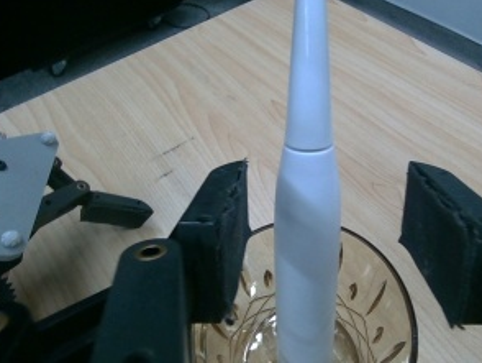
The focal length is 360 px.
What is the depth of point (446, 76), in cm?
35.3
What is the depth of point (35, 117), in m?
0.322
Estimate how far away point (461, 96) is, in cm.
33.5
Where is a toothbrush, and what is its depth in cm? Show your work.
Pixel: (307, 194)
Edges: (281, 165), (337, 166)
Apparent size = sqrt((337 - 281)**2 + (166 - 165)**2) = 56 px
Actual size ~ 1.5 cm
Depth = focal length * actual size / apparent size = 360 * 1.5 / 56 = 9.6 cm
